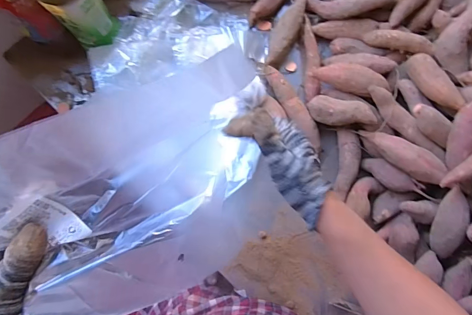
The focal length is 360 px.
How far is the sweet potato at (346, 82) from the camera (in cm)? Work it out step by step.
Edges: (313, 69), (389, 89)
Real span ≈ 11.8 cm
Span in the image = √((389 - 313)² + (89 - 69)²) = 79 px
Distance = focal length · real span / span in the image = 360 · 11.8 / 79 = 53.8 cm
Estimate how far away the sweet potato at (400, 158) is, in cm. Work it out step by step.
Edges: (361, 131), (440, 184)
Real span ≈ 13.5 cm
Span in the image = √((440 - 361)² + (184 - 131)²) = 95 px
Distance = focal length · real span / span in the image = 360 · 13.5 / 95 = 51.2 cm
